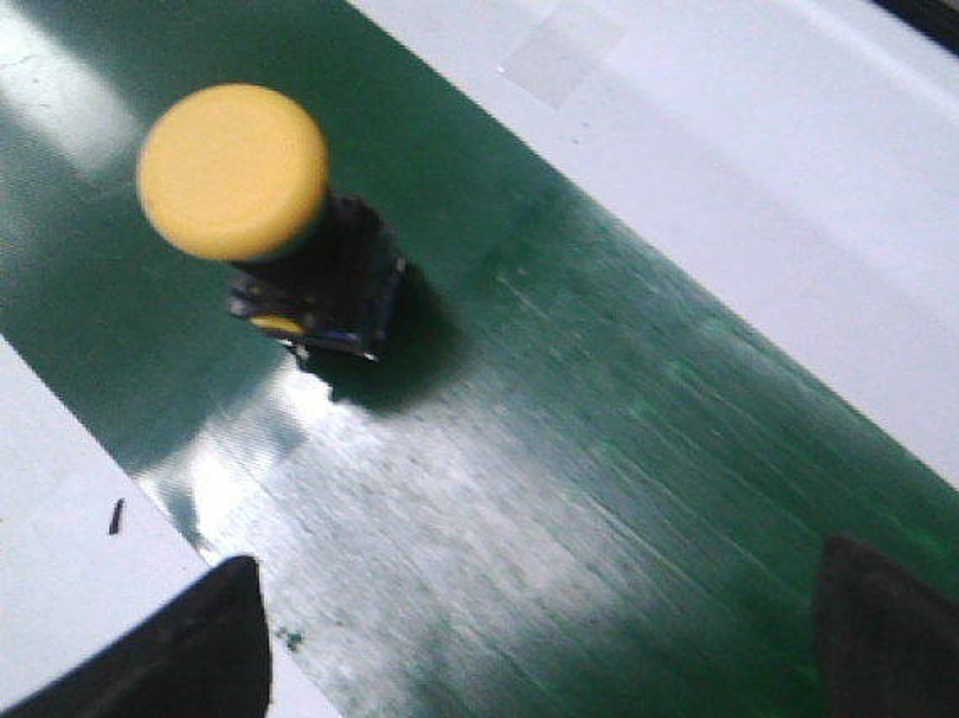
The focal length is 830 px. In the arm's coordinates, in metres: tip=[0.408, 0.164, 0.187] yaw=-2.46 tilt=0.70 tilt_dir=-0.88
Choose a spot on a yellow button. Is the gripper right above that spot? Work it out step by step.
Yellow button: pixel (233, 163)
Going straight down, the gripper lands at: (559, 642)
Error right in the picture ≈ -0.059 m
Error up in the picture ≈ 0.084 m
Picture right, in the arm's axes = (cos(yaw), sin(yaw)) = (cos(-2.46), sin(-2.46)) = (-0.777, -0.630)
Picture up, in the arm's axes = (-sin(yaw), cos(yaw)) = (0.630, -0.777)
Move = error right · picture right + error up · picture up = -0.059 · (-0.777, -0.630) + 0.084 · (0.630, -0.777) = (0.099, -0.028) m
Goal = tip + move = (0.408, 0.164) + (0.099, -0.028) = (0.507, 0.136) m
Length of the move = √(0.099² + (-0.028)²) = 0.103 m
Lined up (within 0.02 m)? 0.103 ≥ 0.02, so no
